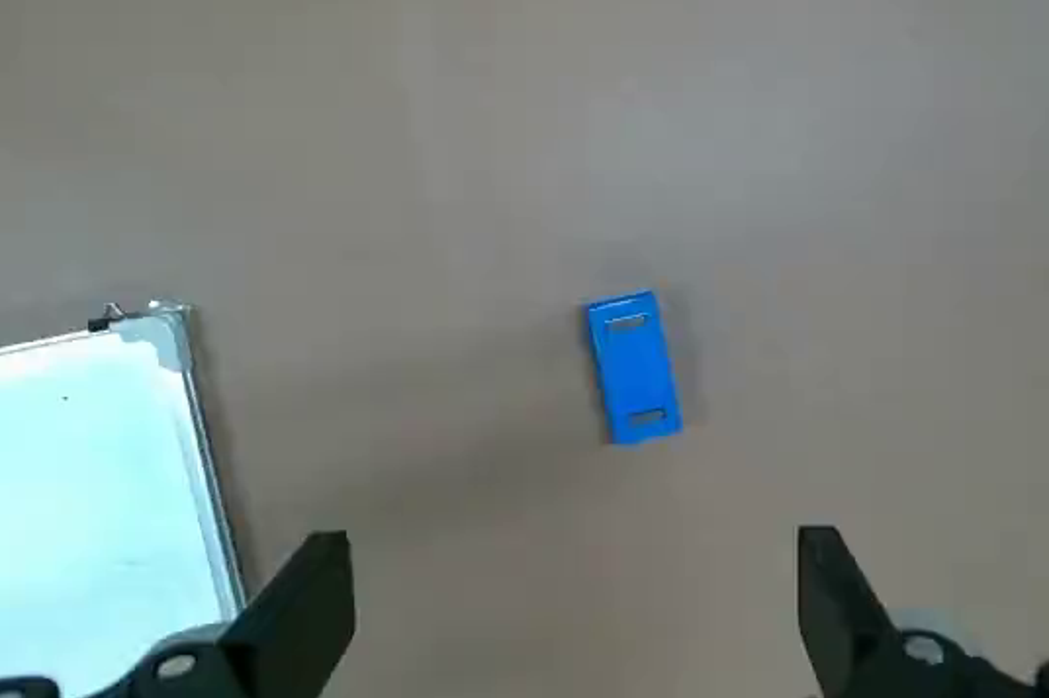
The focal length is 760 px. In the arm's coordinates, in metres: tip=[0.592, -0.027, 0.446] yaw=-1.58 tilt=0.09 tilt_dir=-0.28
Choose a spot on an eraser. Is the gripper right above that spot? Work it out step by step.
Eraser: pixel (635, 366)
Spot straight below the gripper: (599, 327)
Gap right in the image ≈ 0.025 m
Gap up in the image ≈ -0.029 m
Image right, in the arm's axes = (cos(yaw), sin(yaw)) = (cos(-1.58), sin(-1.58)) = (-0.009, -1.000)
Image up, in the arm's axes = (-sin(yaw), cos(yaw)) = (1.000, -0.009)
Move = gap right * image right + gap up * image up = 0.025 * (-0.009, -1.000) + (-0.029) * (1.000, -0.009) = (-0.029, -0.025) m
Target = tip + move = (0.592, -0.027) + (-0.029, -0.025) = (0.563, -0.052) m
Distance to move = sqrt((-0.029)^2 + (-0.025)^2) = 0.038 m
Lined up (within 0.02 m)? 0.038 >= 0.02, so no
